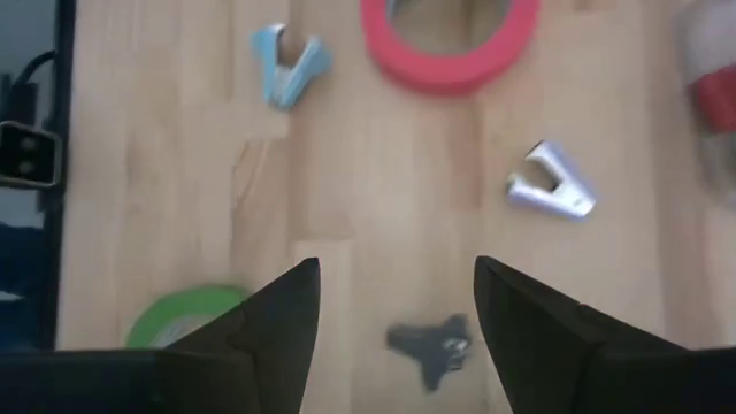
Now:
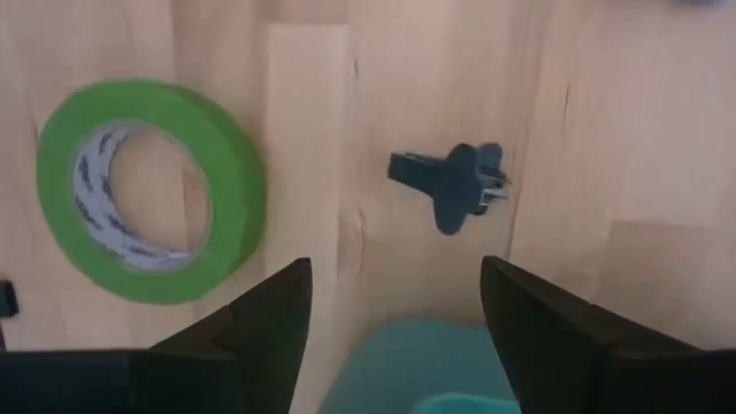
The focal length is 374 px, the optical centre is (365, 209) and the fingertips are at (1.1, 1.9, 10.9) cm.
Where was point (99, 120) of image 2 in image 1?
[174, 316]
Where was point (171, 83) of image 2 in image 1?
[227, 284]
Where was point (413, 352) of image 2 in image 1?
out of view
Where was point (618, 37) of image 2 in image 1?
[528, 241]
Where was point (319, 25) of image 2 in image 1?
[332, 241]
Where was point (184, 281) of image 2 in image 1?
out of view
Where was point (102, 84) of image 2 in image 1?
[179, 291]
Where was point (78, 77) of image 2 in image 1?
[160, 285]
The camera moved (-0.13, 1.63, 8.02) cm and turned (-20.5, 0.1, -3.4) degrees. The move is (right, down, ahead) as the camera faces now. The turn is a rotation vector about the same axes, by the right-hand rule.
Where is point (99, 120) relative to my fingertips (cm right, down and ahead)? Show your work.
Match in image 1: (174, 316)
Lens distortion: small
With the camera's turn undone = (174, 316) rotated by (20.5, -0.1, 3.4) degrees = (177, 168)
Shift in x = 177 − 99 = 78 px
Pixels from centre = 177 − 365 = -188 px
Depth = (focal length × move right − pixels from centre × move ahead) ÷ shift = (374 × (-0.13) − (-188) × 8.02) ÷ 78 = (-48.62 − (-1507.76)) ÷ 78 = 1459.14 ÷ 78 = 18.7 cm
Right of the camera ≈ -13.5 cm
Down from the camera ≈ -4.5 cm
From the fingertips = (right, down, depth) − fingertips = (-13.5, -4.5, 18.7) − (1.1, 1.9, 10.9) = (-14.6, -6.4, 7.8) cm
Is that point where the fingertips would close? no
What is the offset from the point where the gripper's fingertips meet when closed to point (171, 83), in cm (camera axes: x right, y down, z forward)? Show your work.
Match in image 1: (227, 284)
Lens distortion: small
With the camera's turn undone = (227, 284) rotated by (20.5, -0.1, 3.4) degrees = (226, 140)
Shift in y = 140 − 83 = 57 px
Pixels from centre = 140 − 209 = -69 px
Depth = (focal length × move down − pixels from centre × move ahead) ÷ shift = (374 × 1.63 − (-69) × 8.02) ÷ 57 = (609.62 − (-553.38)) ÷ 57 = 1163 ÷ 57 = 20.4 cm
Right of the camera ≈ -10.7 cm
Down from the camera ≈ -7.0 cm
From the fingertips = (right, down, depth) − fingertips = (-10.7, -7.0, 20.4) − (1.1, 1.9, 10.9) = (-11.8, -8.9, 9.5) cm
Is that point where the fingertips would close? no
